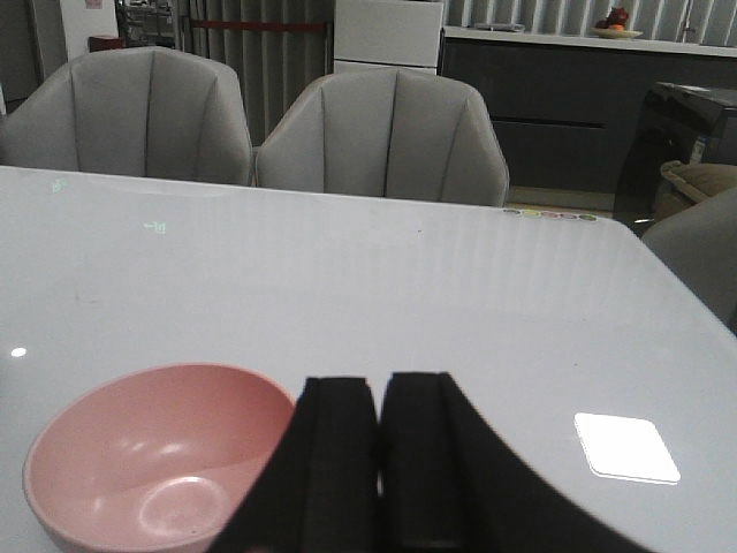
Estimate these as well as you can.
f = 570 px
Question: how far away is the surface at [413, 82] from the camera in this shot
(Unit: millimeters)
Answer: 1136mm

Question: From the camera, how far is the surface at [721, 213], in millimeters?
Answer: 708mm

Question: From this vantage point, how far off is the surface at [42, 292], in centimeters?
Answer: 54.3cm

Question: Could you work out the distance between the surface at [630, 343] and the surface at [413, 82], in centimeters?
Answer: 76.6cm

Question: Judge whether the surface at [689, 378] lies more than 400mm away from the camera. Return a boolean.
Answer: True

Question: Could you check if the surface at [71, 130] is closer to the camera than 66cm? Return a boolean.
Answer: False

